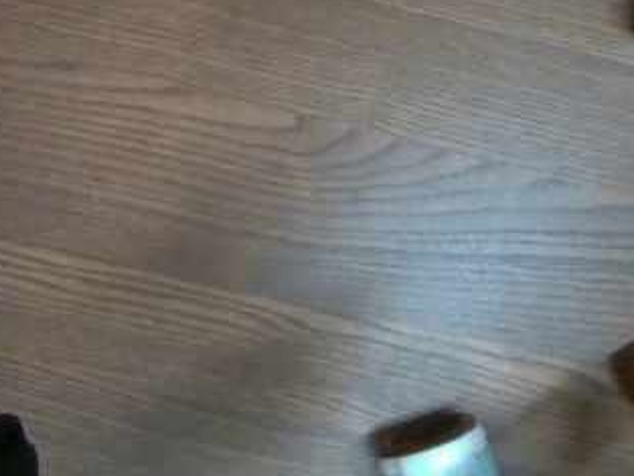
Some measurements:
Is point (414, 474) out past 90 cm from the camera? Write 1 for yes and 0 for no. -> 0
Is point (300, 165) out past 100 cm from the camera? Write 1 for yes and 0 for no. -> 0
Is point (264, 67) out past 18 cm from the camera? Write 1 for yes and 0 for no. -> 1
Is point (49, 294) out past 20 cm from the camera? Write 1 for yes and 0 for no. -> 1
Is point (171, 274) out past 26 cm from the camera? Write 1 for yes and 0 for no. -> 1
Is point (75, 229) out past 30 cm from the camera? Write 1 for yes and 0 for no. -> 1
